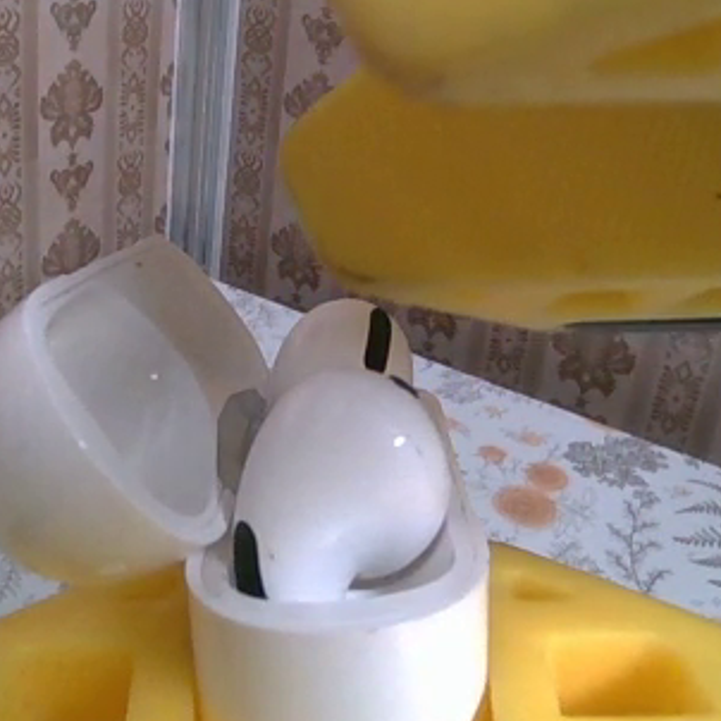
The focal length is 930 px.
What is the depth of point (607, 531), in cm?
57.3
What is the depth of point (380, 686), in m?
0.056
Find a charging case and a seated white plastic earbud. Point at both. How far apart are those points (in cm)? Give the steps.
Charging case: pixel (75, 414), depth ≈ 5.6 cm
Seated white plastic earbud: pixel (342, 507), depth ≈ 6.2 cm
Difference across the image ≈ 1.8 cm
Depth difference = 6.2 − 5.6 = 0.6 cm
Distance = √(difference across the image² + depth difference²) = √(1.8² + 0.6²) = 1.9 cm
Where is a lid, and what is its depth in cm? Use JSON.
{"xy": [130, 485], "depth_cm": 5.7}
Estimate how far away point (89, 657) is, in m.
0.066
